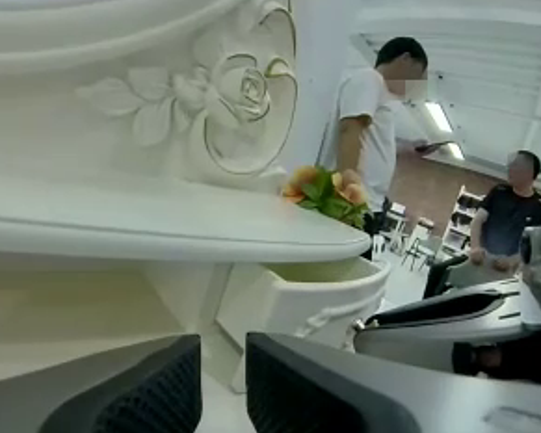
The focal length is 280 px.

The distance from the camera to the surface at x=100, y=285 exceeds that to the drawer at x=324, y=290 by 0.031m.
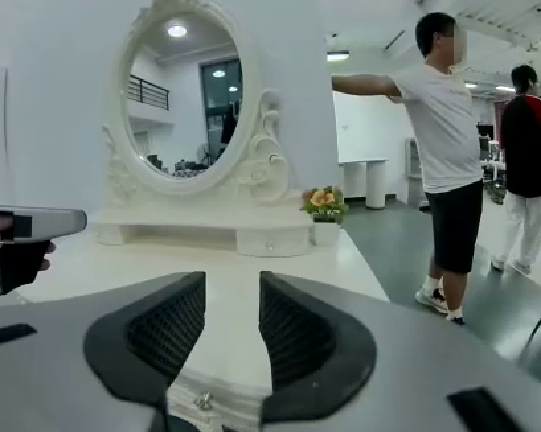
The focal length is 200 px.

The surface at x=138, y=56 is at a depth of 0.459m.
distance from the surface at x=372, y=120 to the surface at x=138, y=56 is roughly 3.468m
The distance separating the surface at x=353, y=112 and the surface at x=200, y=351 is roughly 3.540m.
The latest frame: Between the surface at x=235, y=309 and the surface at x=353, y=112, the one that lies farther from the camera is the surface at x=353, y=112.
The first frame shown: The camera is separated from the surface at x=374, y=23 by 2.399m.
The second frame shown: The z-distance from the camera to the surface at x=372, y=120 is 2.979m.
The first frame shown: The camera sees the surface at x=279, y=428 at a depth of 0.087m.
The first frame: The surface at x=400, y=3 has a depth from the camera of 2.143m.
